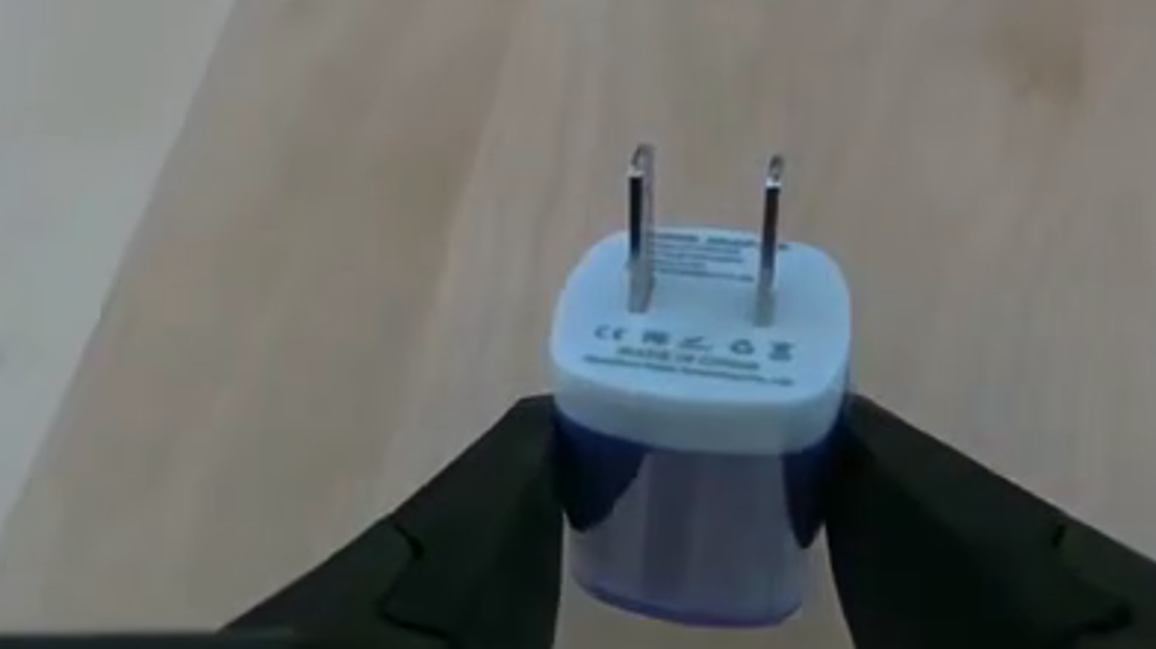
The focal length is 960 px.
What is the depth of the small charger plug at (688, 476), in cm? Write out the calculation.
True size ≈ 4.3 cm
Opposite edges: (676, 622), (711, 228)
Size in pixels = sqrt((711 - 676)^2 + (622 - 228)^2) = 396 px
Distance from the camera = focal length * true size / size in pixels = 960 * 4.3 / 396 = 10.4 cm
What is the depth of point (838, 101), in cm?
14.9
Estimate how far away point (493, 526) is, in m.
0.073
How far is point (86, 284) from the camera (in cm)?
14.1
